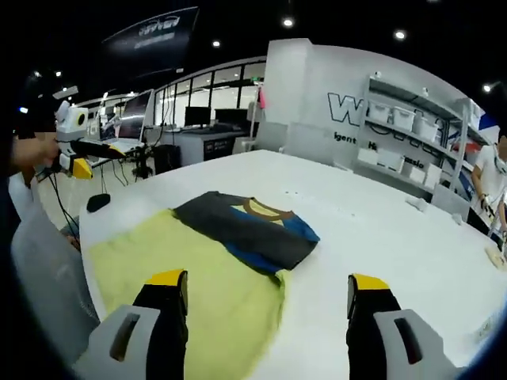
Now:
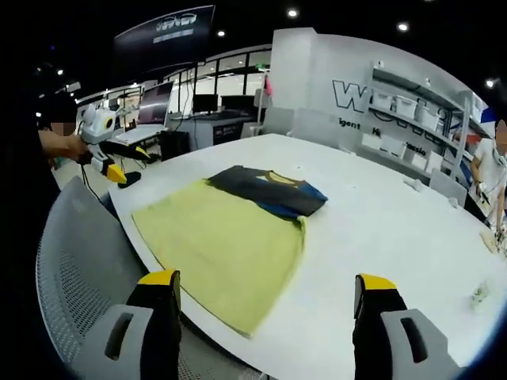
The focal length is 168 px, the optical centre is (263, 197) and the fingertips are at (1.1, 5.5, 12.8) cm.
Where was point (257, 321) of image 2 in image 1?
out of view
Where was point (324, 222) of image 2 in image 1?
[313, 270]
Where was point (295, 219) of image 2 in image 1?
[272, 275]
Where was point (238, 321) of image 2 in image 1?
out of view
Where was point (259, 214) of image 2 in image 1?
[229, 262]
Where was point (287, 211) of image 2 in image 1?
[264, 262]
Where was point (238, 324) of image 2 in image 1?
out of view
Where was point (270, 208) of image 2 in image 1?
[243, 256]
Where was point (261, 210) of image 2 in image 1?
[232, 258]
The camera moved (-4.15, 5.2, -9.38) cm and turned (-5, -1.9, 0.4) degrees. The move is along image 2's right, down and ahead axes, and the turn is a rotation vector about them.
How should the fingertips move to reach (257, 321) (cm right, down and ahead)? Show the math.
Same point in image 1: out of view, so can't triangulate
Depth by eye ≈ 17.1 cm
Right of the camera ≈ -0.7 cm
Down from the camera ≈ 15.8 cm
From the fingertips = (right, down, depth) − fingertips = (-0.7, 15.8, 17.1) − (1.1, 5.5, 12.8) = (-1.8, 10.3, 4.3) cm
Between the fingers? no
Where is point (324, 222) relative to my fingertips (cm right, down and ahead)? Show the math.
Same point in image 1: (313, 270)
Lens distortion: too large to triangulate
Depth by eye ≈ 36.2 cm
Right of the camera ≈ 13.9 cm
Down from the camera ≈ 5.6 cm
From the fingertips = (right, down, depth) − fingertips = (13.9, 5.6, 36.2) − (1.1, 5.5, 12.8) = (12.8, 0.1, 23.4) cm
Between the fingers? no
